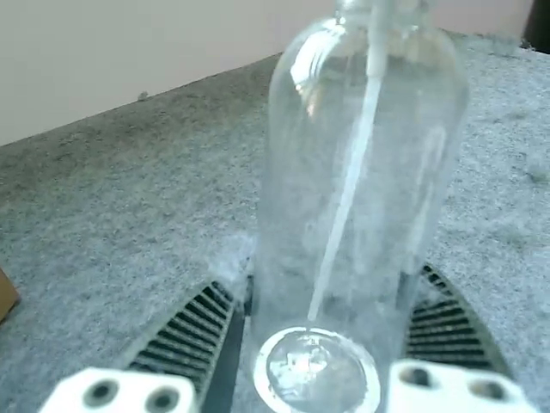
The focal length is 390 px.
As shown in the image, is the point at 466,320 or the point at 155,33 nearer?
the point at 466,320

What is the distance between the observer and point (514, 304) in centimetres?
23.5

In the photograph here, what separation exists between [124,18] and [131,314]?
12.28 inches

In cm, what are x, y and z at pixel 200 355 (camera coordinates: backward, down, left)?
(-9.2, 3.5, 1.7)

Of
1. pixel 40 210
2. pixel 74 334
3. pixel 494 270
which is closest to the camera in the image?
pixel 74 334

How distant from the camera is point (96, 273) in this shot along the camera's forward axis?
0.26m

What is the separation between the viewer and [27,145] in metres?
0.39

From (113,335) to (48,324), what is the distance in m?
0.04

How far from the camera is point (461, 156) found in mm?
355

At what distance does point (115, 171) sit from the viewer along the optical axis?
35.1 centimetres

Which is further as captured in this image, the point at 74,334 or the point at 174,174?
the point at 174,174

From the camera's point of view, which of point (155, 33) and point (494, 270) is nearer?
point (494, 270)

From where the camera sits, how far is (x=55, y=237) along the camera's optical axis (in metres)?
0.29

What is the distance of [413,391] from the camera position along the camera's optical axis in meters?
0.07

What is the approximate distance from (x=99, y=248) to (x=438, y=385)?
258 millimetres

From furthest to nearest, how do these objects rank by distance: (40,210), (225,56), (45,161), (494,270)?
1. (225,56)
2. (45,161)
3. (40,210)
4. (494,270)

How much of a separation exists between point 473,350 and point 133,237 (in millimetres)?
251

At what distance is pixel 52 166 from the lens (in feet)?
1.18

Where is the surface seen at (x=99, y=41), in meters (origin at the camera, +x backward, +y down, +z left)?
(-0.397, -0.167, 0.178)

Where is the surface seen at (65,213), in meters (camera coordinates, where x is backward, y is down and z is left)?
(-0.309, 0.007, 0.165)

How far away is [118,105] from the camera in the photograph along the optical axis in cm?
44.0

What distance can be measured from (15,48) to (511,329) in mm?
456

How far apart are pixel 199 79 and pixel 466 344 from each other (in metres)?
0.46
